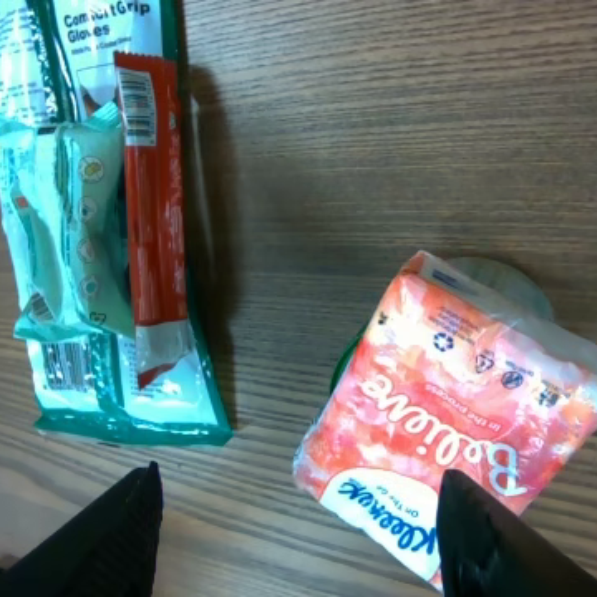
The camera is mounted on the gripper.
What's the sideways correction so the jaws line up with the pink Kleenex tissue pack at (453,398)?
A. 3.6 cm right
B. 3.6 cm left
A

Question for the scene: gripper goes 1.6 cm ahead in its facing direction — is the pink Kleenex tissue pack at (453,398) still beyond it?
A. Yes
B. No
A

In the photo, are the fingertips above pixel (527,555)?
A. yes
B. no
A

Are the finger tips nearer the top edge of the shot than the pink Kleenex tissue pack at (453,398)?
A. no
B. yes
A

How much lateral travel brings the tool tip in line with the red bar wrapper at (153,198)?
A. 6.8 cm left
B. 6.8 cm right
A

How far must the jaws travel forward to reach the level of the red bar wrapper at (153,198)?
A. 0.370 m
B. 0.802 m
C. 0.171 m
C

